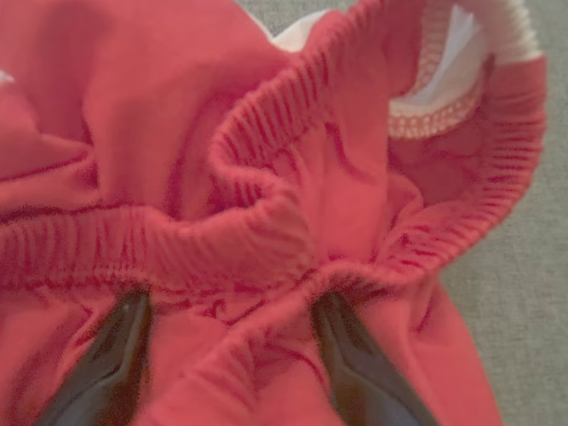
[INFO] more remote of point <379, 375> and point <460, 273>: point <460, 273>
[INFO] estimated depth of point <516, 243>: 132 mm
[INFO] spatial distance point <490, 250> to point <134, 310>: 103 mm
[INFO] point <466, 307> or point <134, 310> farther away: point <466, 307>
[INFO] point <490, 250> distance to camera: 129 mm
